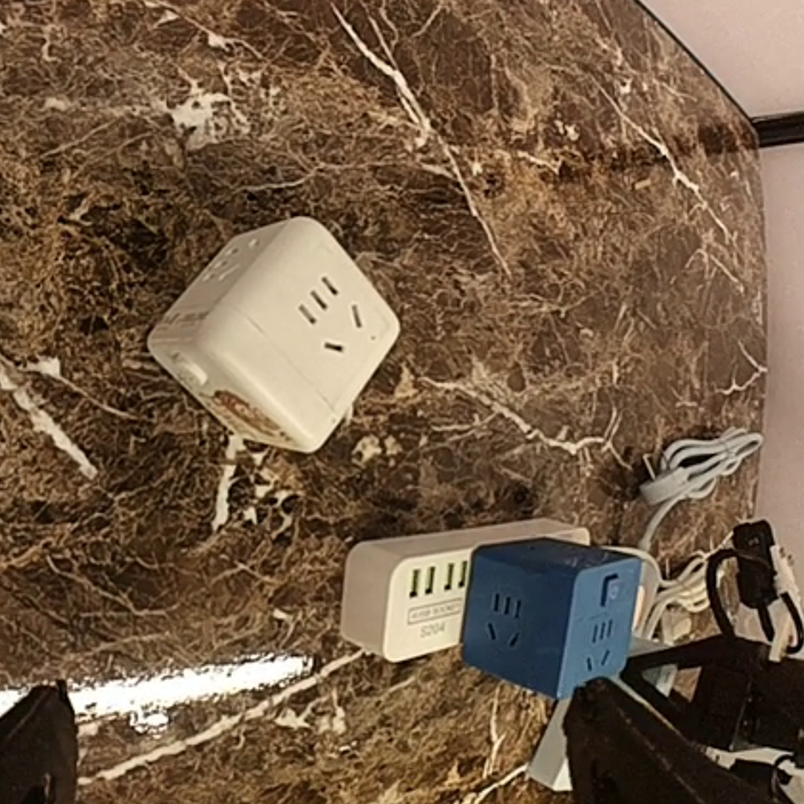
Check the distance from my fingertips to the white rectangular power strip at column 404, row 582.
0.183 metres away.
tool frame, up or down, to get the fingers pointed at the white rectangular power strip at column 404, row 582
It's down.
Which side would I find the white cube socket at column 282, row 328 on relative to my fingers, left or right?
Looks like left.
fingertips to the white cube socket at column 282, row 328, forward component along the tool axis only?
Around 0.125 metres to go.
